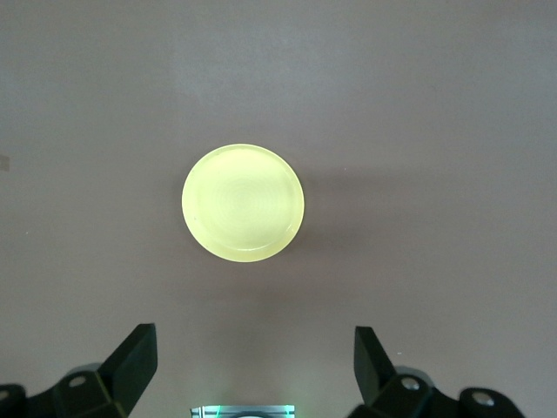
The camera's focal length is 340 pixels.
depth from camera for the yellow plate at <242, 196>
52.1 cm
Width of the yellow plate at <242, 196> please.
18.6 cm
